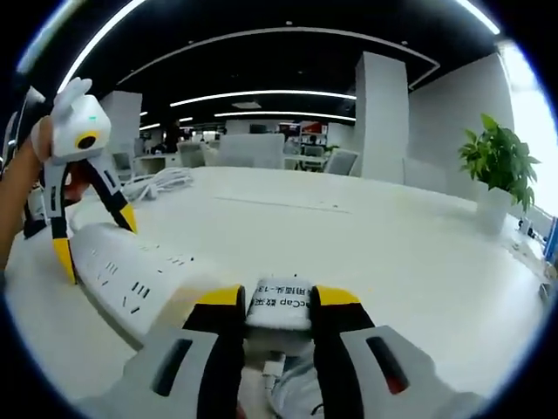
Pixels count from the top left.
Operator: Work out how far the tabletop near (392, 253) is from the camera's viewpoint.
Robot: The tabletop near (392, 253) sits about 0.200 m away.
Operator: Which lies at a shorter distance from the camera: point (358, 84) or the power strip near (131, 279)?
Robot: The power strip near (131, 279).
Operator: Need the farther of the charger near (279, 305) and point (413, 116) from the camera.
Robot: Farther: point (413, 116)
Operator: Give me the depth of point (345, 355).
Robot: About 0.044 m.
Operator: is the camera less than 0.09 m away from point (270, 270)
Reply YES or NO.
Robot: NO
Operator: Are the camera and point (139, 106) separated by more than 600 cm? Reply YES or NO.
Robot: NO
